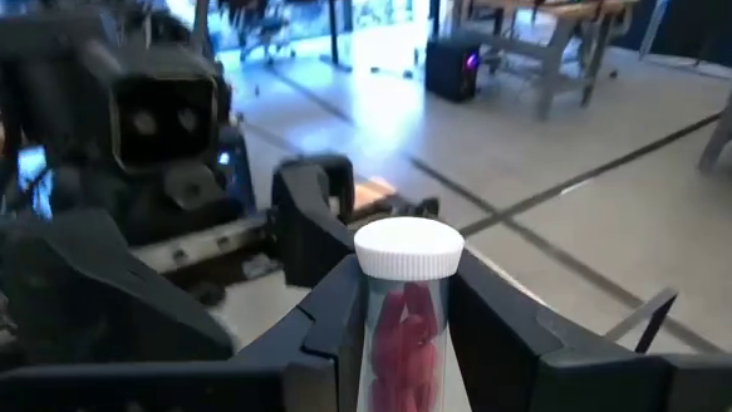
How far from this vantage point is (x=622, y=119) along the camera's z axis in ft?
10.468

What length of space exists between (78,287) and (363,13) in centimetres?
511.8

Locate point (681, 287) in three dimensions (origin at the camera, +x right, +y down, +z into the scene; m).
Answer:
(1.383, 0.355, 1.753)

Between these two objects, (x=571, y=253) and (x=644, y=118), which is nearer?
(x=571, y=253)

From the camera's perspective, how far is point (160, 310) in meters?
0.113

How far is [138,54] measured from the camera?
175 mm

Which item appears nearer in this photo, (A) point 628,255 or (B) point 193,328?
(B) point 193,328

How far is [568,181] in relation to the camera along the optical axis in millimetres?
2480

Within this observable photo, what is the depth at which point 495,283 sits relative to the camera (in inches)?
3.38

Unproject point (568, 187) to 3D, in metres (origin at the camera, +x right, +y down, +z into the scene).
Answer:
(1.214, -0.109, 2.431)

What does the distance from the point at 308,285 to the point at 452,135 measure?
300.7 centimetres

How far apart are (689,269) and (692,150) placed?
4.485ft

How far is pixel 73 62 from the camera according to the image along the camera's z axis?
0.647ft

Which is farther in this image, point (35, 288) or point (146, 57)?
point (146, 57)

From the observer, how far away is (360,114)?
135.33 inches

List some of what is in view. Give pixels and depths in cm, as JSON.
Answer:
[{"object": "red bottle", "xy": [408, 342], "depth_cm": 9.0}]

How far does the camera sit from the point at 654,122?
3126 mm

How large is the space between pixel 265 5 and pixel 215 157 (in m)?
4.384
